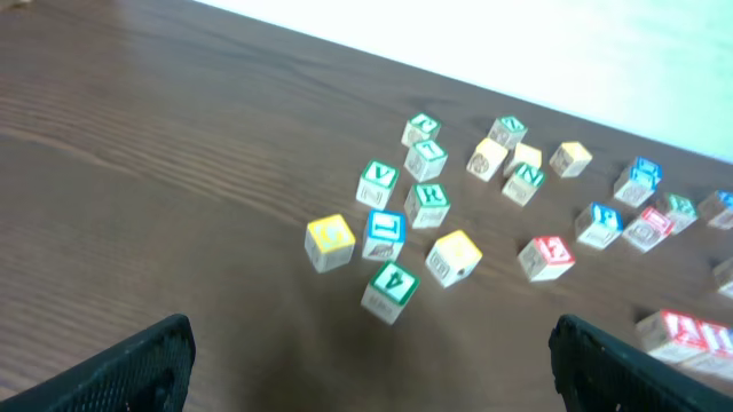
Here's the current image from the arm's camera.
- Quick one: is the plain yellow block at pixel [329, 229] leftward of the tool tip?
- yes
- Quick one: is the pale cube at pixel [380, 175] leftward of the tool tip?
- no
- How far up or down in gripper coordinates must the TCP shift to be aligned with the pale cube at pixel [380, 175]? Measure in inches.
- down by 2.2 in
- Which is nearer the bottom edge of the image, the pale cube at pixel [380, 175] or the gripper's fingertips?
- the gripper's fingertips
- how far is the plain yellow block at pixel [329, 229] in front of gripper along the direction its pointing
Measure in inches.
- 7.4 in
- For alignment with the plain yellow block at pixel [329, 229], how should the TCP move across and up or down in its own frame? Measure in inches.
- left by 1.2 in / down by 3.0 in
